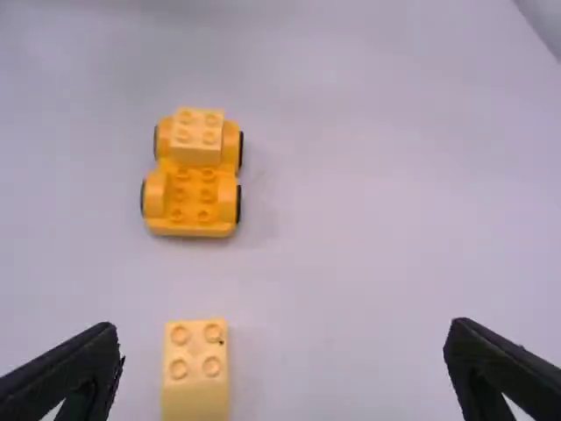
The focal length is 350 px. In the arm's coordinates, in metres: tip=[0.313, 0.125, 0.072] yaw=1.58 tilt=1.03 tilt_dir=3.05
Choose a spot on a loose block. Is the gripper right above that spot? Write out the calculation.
Loose block: pixel (195, 368)
Going straight down, the gripper lands at: (251, 387)
Gap right in the picture ≈ -0.029 m
Gap up in the picture ≈ 0.005 m
Picture right, in the arm's axes = (cos(yaw), sin(yaw)) = (cos(1.58), sin(1.58)) = (-0.009, 1.000)
Picture up, in the arm's axes = (-sin(yaw), cos(yaw)) = (-1.000, -0.009)
Move = gap right × picture right + gap up × picture up = -0.029 × (-0.009, 1.000) + 0.005 × (-1.000, -0.009) = (-0.005, -0.029) m
Goal = tip + move = (0.313, 0.125) + (-0.005, -0.029) = (0.308, 0.096) m
Distance to move = √((-0.005)² + (-0.029)²) = 0.029 m
Lined up (within 0.02 m)? 0.029 ≥ 0.02, so no
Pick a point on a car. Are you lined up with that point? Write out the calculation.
Car: pixel (194, 174)
Going straight down, the gripper lands at: (251, 387)
Gap right in the picture ≈ -0.045 m
Gap up in the picture ≈ 0.123 m
Picture right, in the arm's axes = (cos(yaw), sin(yaw)) = (cos(1.58), sin(1.58)) = (-0.009, 1.000)
Picture up, in the arm's axes = (-sin(yaw), cos(yaw)) = (-1.000, -0.009)
Move = gap right × picture right + gap up × picture up = -0.045 × (-0.009, 1.000) + 0.123 × (-1.000, -0.009) = (-0.123, -0.046) m
Goal = tip + move = (0.313, 0.125) + (-0.123, -0.046) = (0.190, 0.079) m
Distance to move = √((-0.123)² + (-0.046)²) = 0.131 m
Lined up (within 0.02 m)? 0.131 ≥ 0.02, so no
